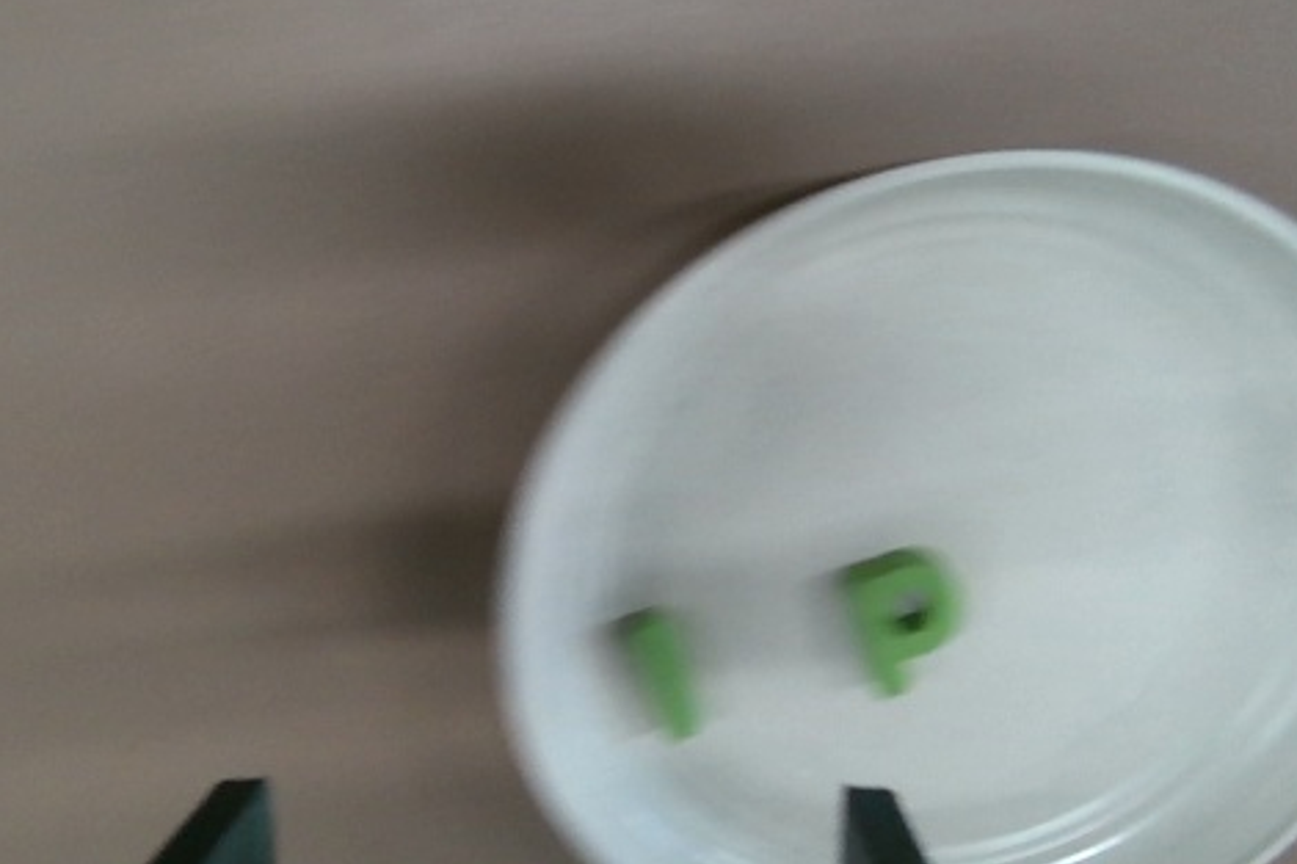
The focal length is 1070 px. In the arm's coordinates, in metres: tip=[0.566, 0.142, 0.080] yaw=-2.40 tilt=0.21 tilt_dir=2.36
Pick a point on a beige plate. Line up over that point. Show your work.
Beige plate: at (1179, 396)
Where the gripper would land: (579, 596)
Offset right in the image ≈ 0.129 m
Offset up in the image ≈ 0.042 m
Image right, in the arm's axes = (cos(yaw), sin(yaw)) = (cos(-2.40), sin(-2.40)) = (-0.737, -0.675)
Image up, in the arm's axes = (-sin(yaw), cos(yaw)) = (0.675, -0.737)
Move = offset right × image right + offset up × image up = 0.129 × (-0.737, -0.675) + 0.042 × (0.675, -0.737) = (-0.067, -0.118) m
Target = tip + move = (0.566, 0.142) + (-0.067, -0.118) = (0.499, 0.024) m
Length of the move = √((-0.067)² + (-0.118)²) = 0.136 m
Already lined up (within 0.02 m)? 0.136 ≥ 0.02, so no
